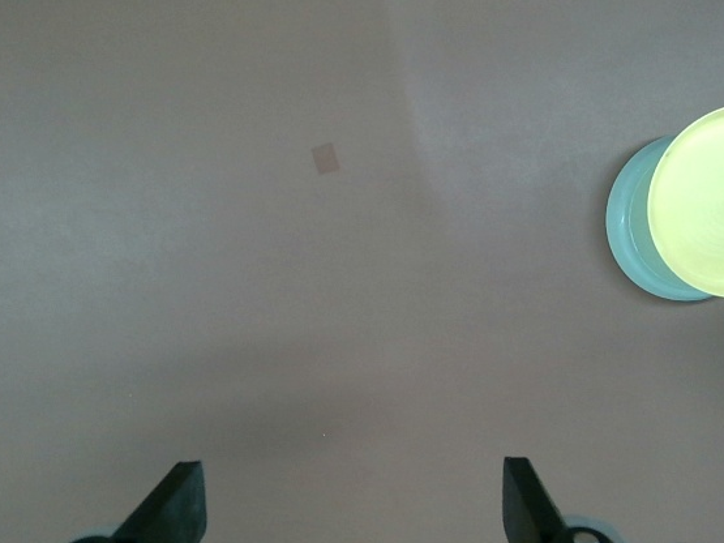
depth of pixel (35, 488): 596 mm
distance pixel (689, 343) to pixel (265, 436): 483 mm
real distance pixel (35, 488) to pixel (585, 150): 725 mm
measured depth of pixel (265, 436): 574 mm
